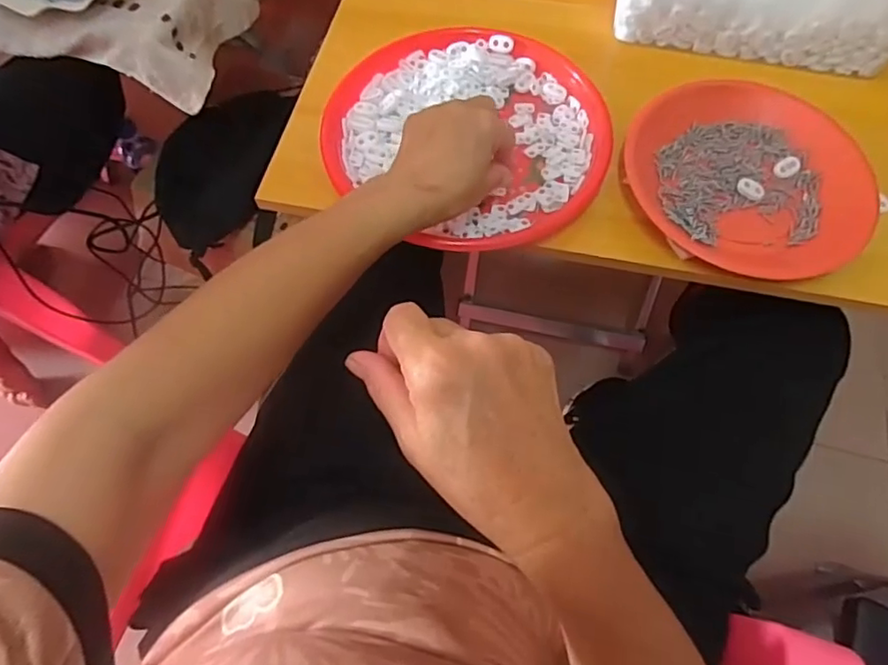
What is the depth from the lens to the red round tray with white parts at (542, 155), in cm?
51.2
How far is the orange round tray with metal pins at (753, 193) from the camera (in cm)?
49.5
